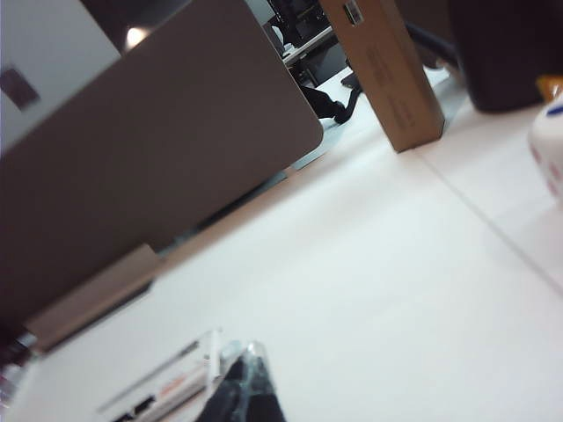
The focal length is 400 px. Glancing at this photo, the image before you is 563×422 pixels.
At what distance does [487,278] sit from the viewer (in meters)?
0.304

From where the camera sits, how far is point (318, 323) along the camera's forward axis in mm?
379

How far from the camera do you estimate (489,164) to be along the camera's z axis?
423 mm

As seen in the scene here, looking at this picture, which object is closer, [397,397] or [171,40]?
[397,397]

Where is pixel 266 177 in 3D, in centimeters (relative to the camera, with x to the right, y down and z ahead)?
(-3.8, -6.3, 76.9)

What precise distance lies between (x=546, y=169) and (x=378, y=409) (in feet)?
0.674

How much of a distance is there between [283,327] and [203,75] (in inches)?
18.31

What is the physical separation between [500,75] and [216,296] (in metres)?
0.453

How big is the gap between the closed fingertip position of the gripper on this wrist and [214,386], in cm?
30.4

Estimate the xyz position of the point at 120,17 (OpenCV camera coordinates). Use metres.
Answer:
(-1.365, -1.580, 3.296)

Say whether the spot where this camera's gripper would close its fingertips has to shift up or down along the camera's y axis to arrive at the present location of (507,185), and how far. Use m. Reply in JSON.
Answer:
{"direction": "up", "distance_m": 0.061}

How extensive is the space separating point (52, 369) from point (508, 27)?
86.0 cm

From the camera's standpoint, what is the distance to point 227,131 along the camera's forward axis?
28.60 inches

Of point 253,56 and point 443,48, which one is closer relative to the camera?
point 443,48

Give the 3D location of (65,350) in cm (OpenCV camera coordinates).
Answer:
(-41.2, 26.2, 74.9)

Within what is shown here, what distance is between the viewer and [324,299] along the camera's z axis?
0.403m

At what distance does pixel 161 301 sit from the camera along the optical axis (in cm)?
66.2

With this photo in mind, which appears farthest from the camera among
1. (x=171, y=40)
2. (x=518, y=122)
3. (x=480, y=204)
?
(x=171, y=40)

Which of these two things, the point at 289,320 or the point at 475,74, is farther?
the point at 475,74

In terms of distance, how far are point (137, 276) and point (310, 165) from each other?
42.4 cm

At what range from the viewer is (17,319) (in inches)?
35.36

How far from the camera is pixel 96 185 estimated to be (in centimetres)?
76.4

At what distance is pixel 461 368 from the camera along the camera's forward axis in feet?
0.847

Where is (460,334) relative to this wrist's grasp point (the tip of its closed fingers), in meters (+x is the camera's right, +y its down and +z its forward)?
(0.130, 0.050, 0.183)

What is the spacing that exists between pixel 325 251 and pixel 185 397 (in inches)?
8.44

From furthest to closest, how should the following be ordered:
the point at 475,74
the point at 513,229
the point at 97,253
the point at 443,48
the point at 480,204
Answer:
the point at 97,253, the point at 443,48, the point at 475,74, the point at 480,204, the point at 513,229

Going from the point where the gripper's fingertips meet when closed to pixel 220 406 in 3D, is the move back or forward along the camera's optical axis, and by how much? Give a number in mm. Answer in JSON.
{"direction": "back", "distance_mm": 17}
